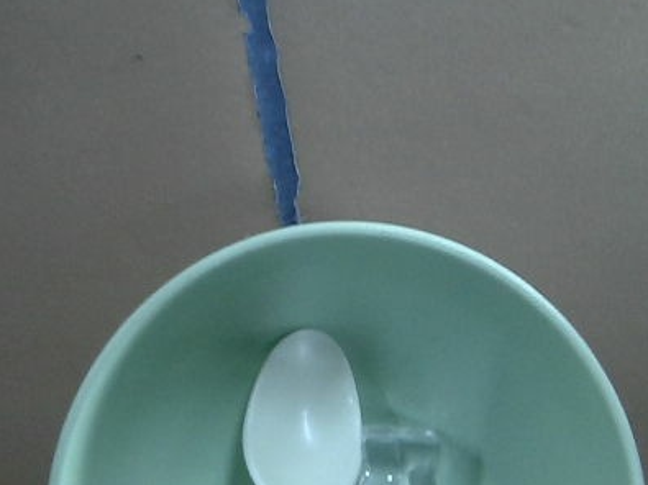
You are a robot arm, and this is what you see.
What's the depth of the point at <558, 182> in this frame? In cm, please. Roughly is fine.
~24 centimeters
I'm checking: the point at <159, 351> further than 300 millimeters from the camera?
No
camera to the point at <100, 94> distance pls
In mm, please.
~229 millimeters
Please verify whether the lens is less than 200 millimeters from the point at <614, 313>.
No
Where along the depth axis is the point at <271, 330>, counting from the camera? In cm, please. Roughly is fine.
~21 centimeters
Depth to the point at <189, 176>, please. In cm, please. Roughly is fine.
~23 centimeters
